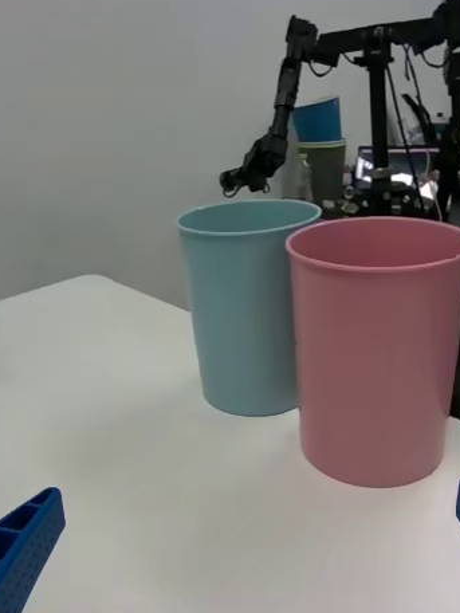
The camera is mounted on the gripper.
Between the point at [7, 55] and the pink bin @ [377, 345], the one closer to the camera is the pink bin @ [377, 345].
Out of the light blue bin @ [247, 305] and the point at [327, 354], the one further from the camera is the light blue bin @ [247, 305].
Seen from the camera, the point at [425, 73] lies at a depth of 2.69m.
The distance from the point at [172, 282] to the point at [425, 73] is 1.75m.
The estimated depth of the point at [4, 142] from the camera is 1.52m.
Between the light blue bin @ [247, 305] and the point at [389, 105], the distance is 2.34m.
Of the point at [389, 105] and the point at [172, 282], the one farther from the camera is the point at [389, 105].
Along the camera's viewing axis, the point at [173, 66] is 1.81m out.
